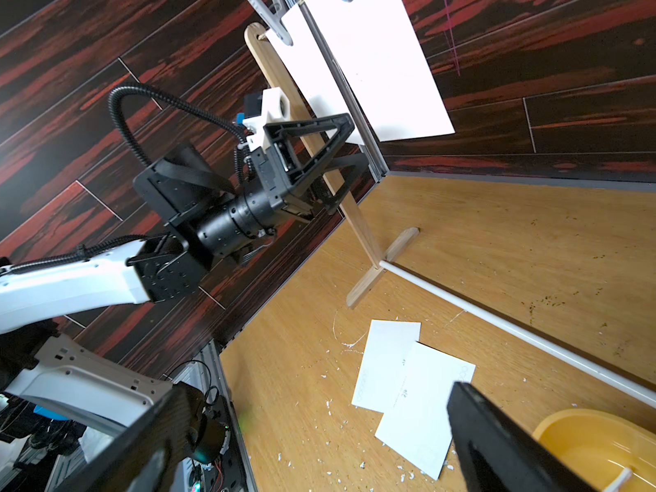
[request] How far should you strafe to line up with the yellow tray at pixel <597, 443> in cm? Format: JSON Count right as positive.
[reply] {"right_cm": 26.5}
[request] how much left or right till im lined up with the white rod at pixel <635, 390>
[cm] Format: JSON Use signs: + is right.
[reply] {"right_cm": 31.6}
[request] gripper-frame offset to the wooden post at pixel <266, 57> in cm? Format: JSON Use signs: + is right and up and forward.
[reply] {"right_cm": -6.6, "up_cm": 13.2, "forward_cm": 36.6}
